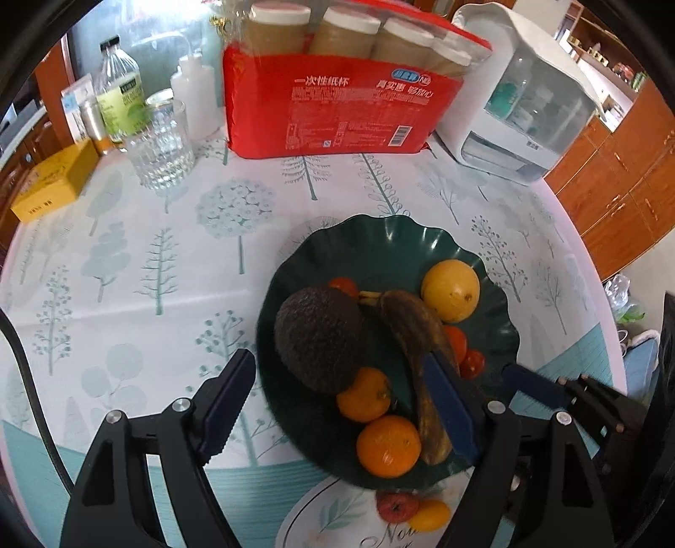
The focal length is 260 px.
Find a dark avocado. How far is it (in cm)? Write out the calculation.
Pixel: (317, 324)
Edge pixels: (313, 390), (320, 286)
Span in the image = sqrt((320 - 313)**2 + (390 - 286)**2) = 104 px
Physical span ~ 6.5 cm
Depth = focal length * physical span / span in the image = 260 * 6.5 / 104 = 16.2 cm
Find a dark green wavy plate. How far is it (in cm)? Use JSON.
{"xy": [385, 253], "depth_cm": 24.1}
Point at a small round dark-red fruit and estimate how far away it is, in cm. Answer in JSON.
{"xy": [399, 501], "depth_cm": 13.8}
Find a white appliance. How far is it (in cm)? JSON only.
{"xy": [519, 111], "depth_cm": 27.0}
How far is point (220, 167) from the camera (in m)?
0.273
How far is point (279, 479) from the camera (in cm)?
15.4
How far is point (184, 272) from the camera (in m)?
0.210
